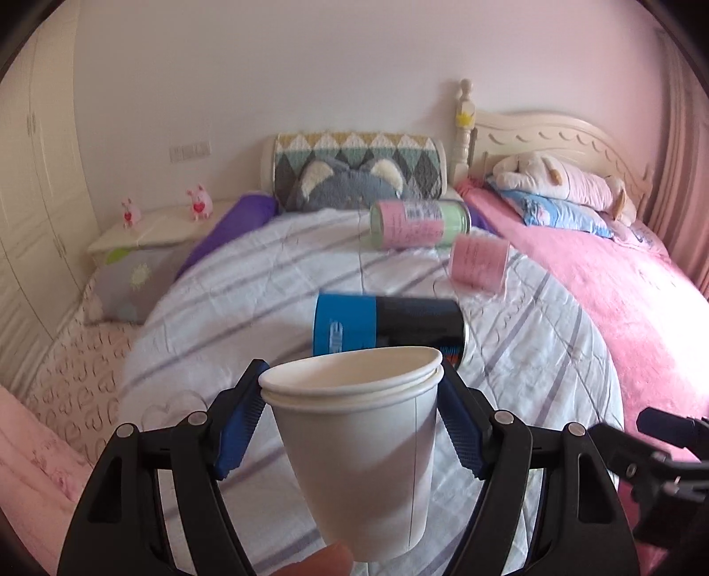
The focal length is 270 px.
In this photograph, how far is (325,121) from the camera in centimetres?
103.0

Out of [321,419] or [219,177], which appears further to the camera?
[219,177]

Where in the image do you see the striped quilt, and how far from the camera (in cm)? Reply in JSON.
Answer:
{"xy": [248, 319], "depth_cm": 26.0}

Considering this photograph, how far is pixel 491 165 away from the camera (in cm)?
108.2

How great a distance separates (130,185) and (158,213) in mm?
310

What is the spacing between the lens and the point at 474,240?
28.8cm

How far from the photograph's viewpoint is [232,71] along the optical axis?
0.851 m

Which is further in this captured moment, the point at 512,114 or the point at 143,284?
the point at 512,114

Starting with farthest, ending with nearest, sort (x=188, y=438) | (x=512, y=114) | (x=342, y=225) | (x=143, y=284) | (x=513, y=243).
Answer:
1. (x=512, y=114)
2. (x=143, y=284)
3. (x=513, y=243)
4. (x=342, y=225)
5. (x=188, y=438)

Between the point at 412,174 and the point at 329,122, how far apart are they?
1.451 feet

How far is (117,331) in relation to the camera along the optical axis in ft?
2.528

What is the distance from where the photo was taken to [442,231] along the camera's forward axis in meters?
0.346

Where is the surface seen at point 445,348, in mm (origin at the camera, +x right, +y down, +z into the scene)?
(67, 40, 179)

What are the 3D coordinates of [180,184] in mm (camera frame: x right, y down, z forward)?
(-896, -571, 1172)

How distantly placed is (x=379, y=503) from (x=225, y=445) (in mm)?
61

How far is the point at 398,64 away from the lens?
0.855 metres

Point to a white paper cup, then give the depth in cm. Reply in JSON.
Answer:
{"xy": [361, 457], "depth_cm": 7.5}

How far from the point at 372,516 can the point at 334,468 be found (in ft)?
0.111

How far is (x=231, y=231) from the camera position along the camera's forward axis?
741 millimetres
